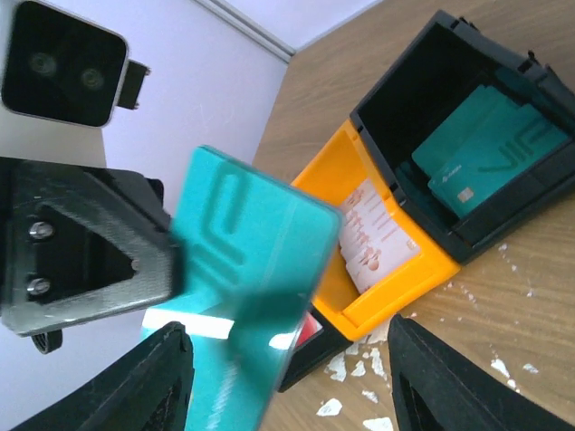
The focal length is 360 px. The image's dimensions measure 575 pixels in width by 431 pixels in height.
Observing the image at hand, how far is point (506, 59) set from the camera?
229mm

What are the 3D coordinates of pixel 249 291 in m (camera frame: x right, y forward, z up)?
(-0.010, 0.093, -0.020)

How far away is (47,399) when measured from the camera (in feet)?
2.19

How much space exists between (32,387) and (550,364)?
0.81m

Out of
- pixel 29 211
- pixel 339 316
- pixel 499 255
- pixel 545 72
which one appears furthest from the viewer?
pixel 339 316

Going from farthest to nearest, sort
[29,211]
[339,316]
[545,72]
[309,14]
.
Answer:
[309,14] > [339,316] > [545,72] > [29,211]

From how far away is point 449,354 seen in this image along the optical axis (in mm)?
70

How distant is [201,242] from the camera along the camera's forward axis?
0.335 feet

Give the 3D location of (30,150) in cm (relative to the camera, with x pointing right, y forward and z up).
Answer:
(-10.5, 14.4, 2.6)

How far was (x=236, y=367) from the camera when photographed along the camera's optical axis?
9.5cm

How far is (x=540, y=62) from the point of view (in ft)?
0.97

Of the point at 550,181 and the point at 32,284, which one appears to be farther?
the point at 550,181

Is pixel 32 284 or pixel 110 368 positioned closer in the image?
pixel 110 368

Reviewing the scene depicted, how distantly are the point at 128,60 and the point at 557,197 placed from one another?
0.26 m

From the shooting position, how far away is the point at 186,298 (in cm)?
10.6

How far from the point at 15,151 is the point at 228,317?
0.379ft

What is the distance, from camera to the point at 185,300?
0.348 ft

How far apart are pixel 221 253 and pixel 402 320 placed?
51mm

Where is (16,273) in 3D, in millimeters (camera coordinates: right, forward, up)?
(-100, 129, -21)

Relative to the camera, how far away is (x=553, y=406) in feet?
0.69

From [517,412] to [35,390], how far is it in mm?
843

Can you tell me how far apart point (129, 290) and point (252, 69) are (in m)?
0.79
